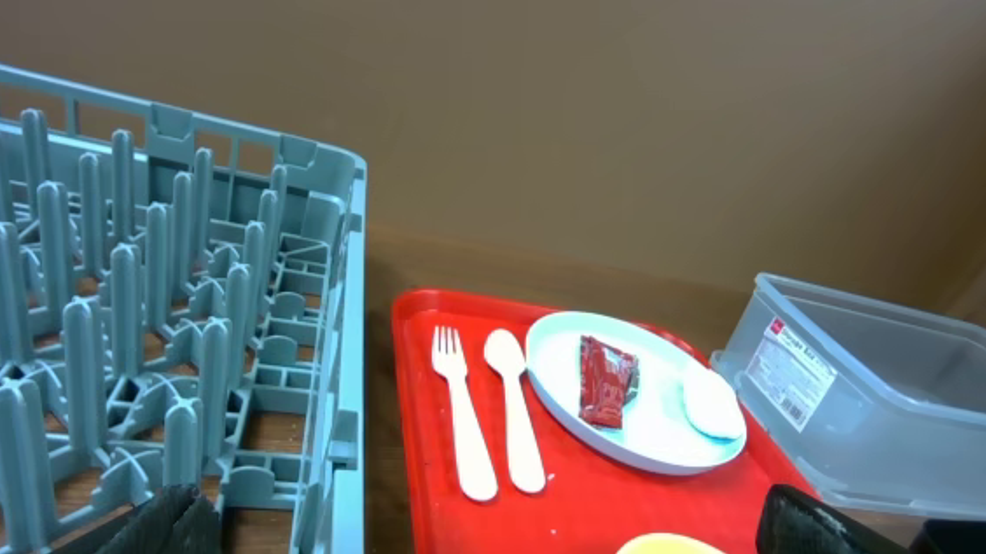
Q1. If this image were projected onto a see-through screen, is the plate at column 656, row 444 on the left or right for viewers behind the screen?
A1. Left

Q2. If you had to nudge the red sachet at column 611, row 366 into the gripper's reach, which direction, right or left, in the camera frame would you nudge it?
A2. Left

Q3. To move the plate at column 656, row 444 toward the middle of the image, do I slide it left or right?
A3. Left

